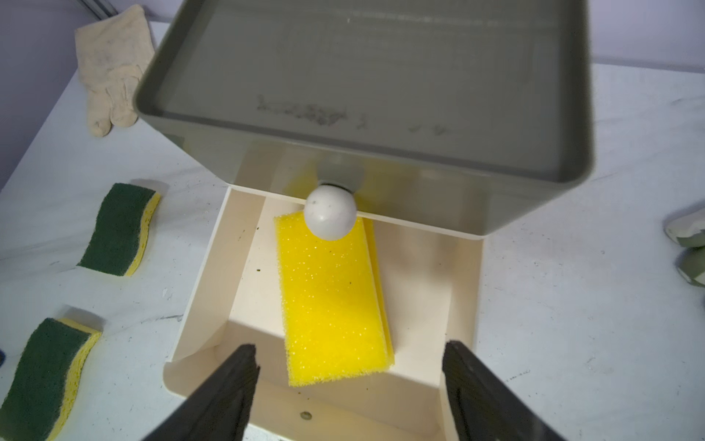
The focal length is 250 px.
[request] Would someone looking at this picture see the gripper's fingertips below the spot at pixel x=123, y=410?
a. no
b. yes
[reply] a
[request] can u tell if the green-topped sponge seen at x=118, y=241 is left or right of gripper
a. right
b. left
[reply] b
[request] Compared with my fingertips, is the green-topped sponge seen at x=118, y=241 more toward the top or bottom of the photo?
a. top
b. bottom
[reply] a
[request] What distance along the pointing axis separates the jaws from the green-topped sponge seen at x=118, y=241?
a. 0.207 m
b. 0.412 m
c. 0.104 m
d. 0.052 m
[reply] a
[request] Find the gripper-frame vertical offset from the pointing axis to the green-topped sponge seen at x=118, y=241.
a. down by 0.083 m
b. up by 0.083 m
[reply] a
